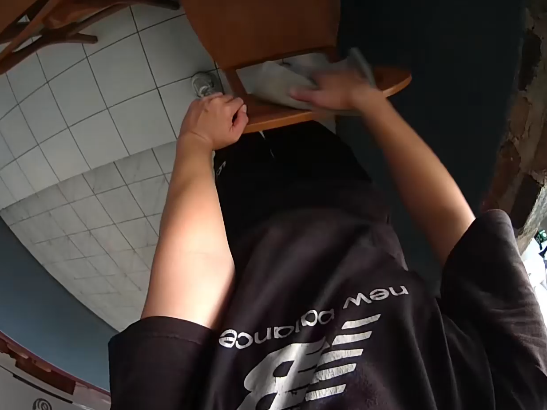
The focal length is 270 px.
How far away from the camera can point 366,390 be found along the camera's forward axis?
146 millimetres

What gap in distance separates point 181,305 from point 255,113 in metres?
0.381

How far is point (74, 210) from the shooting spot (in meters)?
1.680

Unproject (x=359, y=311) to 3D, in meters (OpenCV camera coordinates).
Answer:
(0.072, 0.089, 0.210)

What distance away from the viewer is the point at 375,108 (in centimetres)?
36.9

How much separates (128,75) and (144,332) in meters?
1.198

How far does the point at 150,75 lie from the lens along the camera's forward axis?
1.030 m

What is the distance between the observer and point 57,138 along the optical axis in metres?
1.116

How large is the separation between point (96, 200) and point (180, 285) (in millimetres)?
1861

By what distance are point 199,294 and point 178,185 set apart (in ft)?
0.504

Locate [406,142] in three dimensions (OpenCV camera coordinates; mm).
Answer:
(183, -86, 338)

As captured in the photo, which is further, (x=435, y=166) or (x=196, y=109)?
(x=196, y=109)

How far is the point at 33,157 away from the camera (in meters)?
1.164

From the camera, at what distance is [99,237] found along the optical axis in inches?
74.45

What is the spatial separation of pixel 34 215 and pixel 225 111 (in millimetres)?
2277

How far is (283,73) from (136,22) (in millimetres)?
881

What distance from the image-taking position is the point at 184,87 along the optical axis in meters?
1.091

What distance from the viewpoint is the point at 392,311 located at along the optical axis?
0.202 m

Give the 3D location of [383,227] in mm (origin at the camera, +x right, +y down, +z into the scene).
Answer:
(206, 42, 484)
